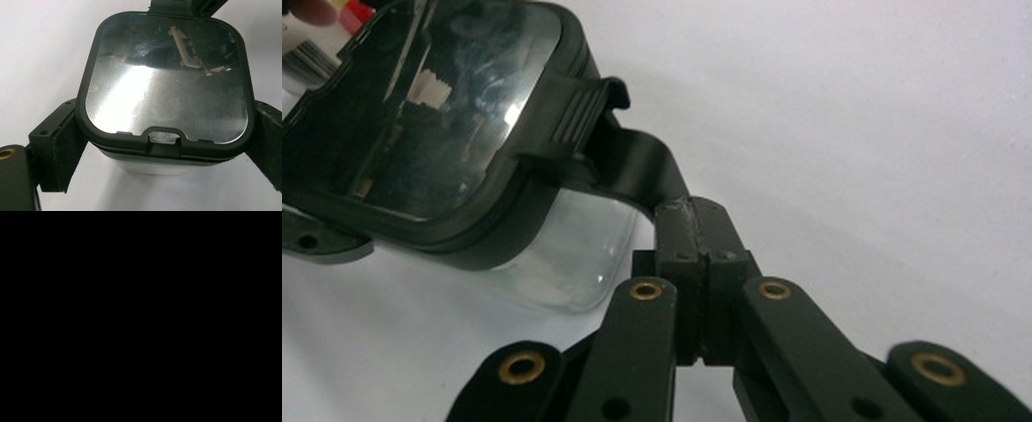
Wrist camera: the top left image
How far back from the lens is pixel x=83, y=130? Tell me briefly. Answer: Around 7.2 cm.
Can you see whether pixel x=70, y=39 or the black-rimmed lid @ x=167, y=79 is farther from the camera? Answer in a sentence. Answer: My answer is pixel x=70, y=39.
From the camera, how far is pixel x=136, y=68? Tell me briefly. Answer: Somewhere near 8.1 cm.
I'd like to know which is nearer the camera: pixel x=232, y=88 or pixel x=270, y=17. Tell me briefly. Answer: Pixel x=232, y=88, by the look of it.
